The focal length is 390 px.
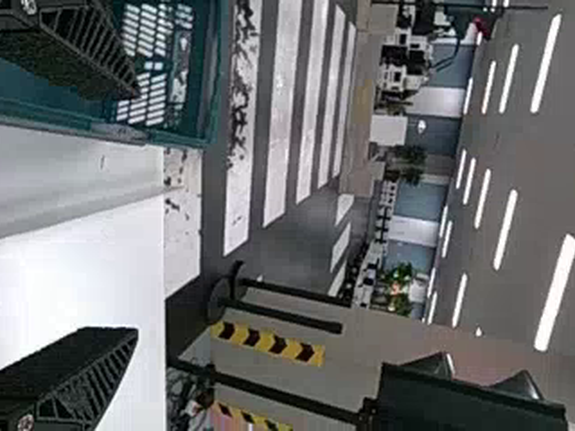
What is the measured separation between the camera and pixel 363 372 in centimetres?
253.0

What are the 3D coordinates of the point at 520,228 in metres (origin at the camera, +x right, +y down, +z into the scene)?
(3.148, 0.184, 5.257)

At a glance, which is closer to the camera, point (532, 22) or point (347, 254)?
point (532, 22)

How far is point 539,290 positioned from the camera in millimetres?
4182

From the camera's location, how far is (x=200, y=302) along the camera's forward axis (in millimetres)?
2528

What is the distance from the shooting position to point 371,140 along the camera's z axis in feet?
28.301

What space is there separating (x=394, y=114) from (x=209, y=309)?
7.646m

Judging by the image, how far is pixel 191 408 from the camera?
8.235 ft

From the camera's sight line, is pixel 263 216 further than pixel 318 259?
No

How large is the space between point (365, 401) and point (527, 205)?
4.537 meters

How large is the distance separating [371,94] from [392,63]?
1.556m

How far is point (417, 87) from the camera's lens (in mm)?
9242

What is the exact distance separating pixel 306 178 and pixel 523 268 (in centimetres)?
293.9

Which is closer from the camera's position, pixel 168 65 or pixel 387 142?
pixel 168 65

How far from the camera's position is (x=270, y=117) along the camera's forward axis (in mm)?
3136

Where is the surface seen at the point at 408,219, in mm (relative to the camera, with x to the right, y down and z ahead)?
(4775, 179, 15383)

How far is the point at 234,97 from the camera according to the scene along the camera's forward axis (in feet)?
8.196

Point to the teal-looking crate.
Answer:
(216, 72)
